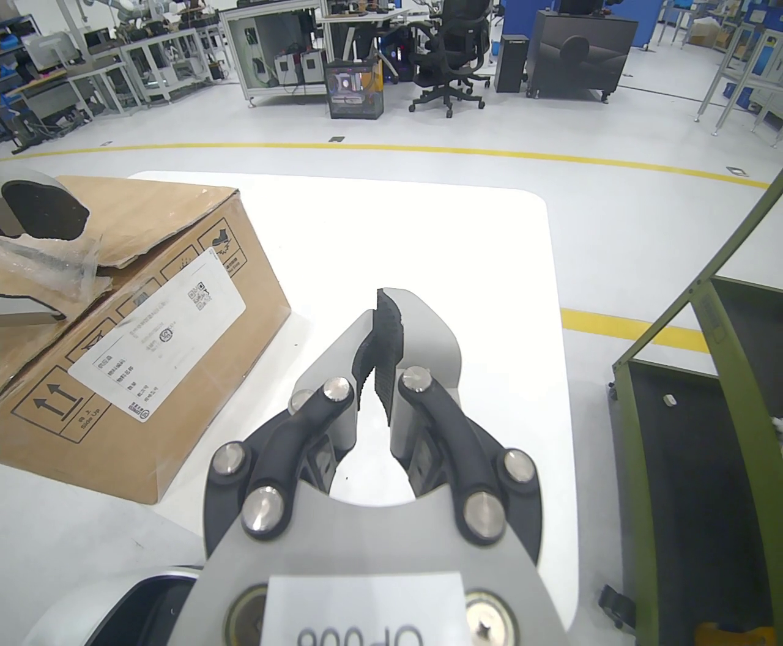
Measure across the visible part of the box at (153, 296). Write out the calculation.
Actual span: about 24.8 cm
Opposite edges: (80, 485), (197, 186)
Apparent span = sqrt((197 - 80)^2 + (485 - 186)^2) = 321 px
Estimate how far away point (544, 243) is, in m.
0.420
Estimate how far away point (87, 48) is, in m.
3.380
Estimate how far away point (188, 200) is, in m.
0.250
